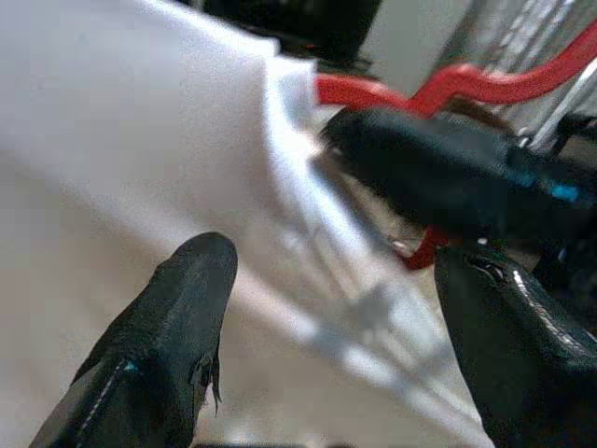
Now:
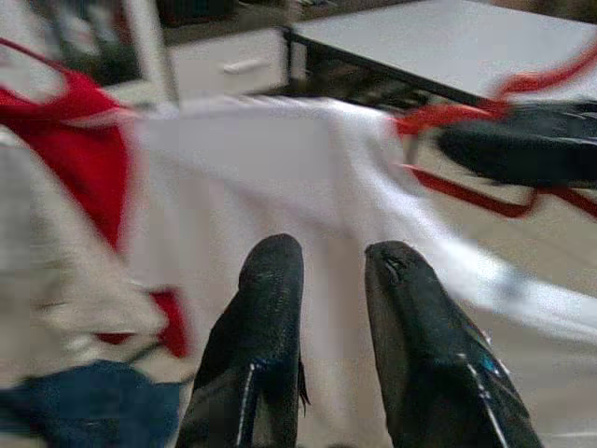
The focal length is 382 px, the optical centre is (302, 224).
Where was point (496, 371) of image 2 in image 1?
on the gripper
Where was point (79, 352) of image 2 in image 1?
out of view
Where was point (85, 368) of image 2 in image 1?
out of view
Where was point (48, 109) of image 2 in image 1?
out of view
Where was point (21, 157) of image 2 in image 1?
out of view
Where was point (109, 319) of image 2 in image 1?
out of view
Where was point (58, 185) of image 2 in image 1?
out of view
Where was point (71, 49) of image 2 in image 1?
out of view
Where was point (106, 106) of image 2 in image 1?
out of view
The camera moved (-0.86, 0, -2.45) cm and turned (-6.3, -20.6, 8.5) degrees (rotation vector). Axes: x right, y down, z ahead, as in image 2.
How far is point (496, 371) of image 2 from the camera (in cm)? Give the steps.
Match in image 1: it moves with the camera, so can't triangulate
Depth by eye ≈ 6.0 cm
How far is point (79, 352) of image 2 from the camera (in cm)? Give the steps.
Match in image 1: out of view, so can't triangulate
Depth by eye ≈ 97.5 cm
